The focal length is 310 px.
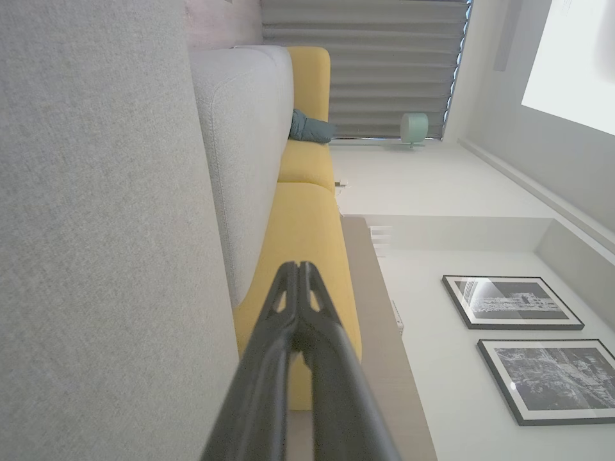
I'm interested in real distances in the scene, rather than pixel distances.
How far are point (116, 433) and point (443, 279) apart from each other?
2.037 meters

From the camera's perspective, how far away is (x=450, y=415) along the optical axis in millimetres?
1251

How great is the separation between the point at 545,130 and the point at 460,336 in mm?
2058

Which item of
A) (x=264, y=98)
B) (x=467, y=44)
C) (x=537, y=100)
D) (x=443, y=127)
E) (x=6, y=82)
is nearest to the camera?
(x=6, y=82)

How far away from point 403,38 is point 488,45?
885 millimetres

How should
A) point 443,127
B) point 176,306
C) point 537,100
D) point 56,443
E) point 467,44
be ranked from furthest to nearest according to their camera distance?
point 443,127, point 467,44, point 537,100, point 176,306, point 56,443

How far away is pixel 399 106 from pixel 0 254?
158.94 inches

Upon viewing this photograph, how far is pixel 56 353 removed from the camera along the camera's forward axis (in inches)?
5.98

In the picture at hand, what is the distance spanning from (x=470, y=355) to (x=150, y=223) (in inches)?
66.11

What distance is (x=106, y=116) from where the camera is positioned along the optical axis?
0.628ft

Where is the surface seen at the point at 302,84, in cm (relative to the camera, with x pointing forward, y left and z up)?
(267.8, 4.7, 122.7)

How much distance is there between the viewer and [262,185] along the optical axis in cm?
90.5

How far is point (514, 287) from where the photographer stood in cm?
189.4

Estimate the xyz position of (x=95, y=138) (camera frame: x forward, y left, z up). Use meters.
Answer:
(0.181, 0.126, 0.055)

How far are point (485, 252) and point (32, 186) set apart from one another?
8.396 ft

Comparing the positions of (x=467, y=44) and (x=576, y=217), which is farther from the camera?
(x=467, y=44)

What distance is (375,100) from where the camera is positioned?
12.018 ft

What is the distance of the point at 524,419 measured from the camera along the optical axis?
1.196m

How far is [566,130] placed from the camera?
7.846 feet

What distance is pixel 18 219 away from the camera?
0.435ft

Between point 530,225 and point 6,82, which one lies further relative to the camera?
point 530,225

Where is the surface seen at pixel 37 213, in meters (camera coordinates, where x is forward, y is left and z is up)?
(0.142, 0.129, 0.008)

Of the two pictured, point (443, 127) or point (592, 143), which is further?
point (443, 127)
